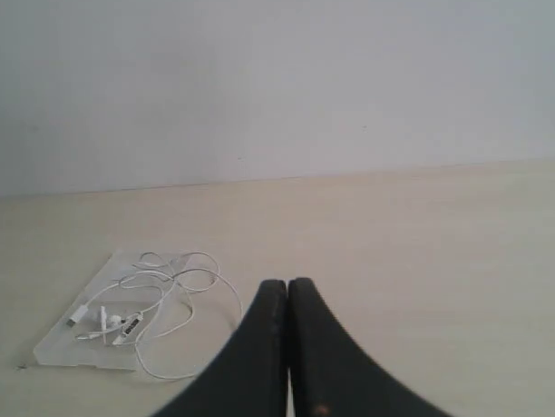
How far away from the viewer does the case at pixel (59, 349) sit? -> 18.4 inches.
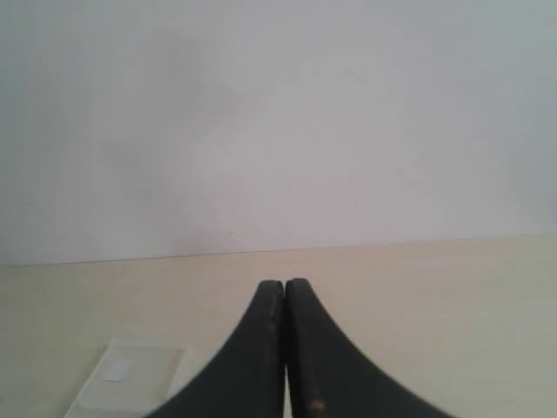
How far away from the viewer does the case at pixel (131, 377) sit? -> 21.0 inches.
